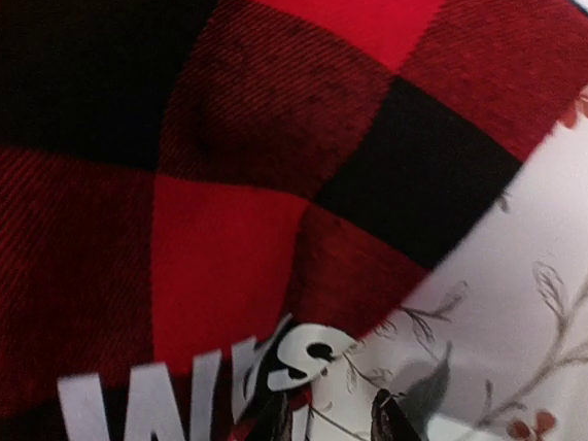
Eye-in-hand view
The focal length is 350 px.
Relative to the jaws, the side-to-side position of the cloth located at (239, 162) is 2 cm to the left.
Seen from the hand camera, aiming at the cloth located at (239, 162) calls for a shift up.
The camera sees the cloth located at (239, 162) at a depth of 7 cm.
